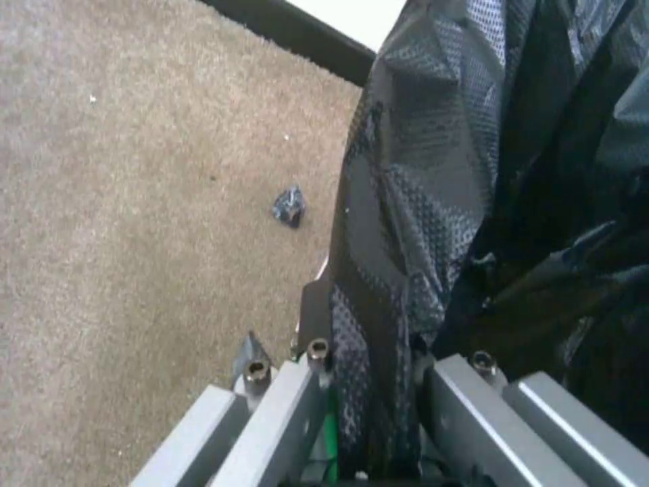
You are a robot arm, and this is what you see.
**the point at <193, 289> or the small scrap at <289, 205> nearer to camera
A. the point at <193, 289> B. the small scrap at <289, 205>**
A

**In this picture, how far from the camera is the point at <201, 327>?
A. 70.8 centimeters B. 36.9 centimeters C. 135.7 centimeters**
B

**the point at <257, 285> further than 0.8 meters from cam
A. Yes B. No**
B

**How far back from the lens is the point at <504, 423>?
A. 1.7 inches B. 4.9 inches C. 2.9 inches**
C

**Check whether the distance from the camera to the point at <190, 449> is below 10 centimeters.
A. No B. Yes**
B

